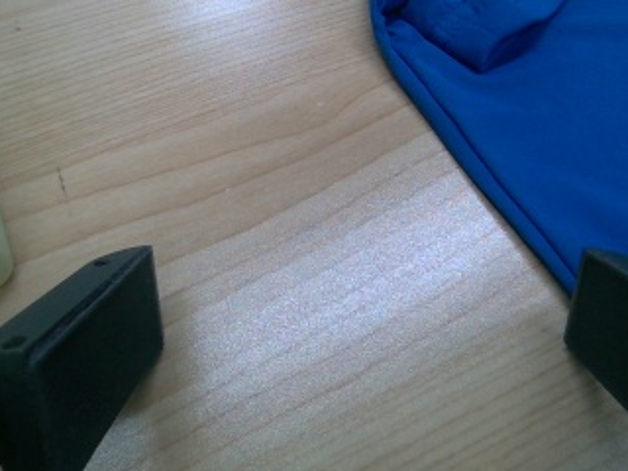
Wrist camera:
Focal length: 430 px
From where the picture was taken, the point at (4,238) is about 11 cm away.
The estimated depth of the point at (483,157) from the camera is 12 cm.
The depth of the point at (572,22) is 14 cm.
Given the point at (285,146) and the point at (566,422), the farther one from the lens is the point at (285,146).
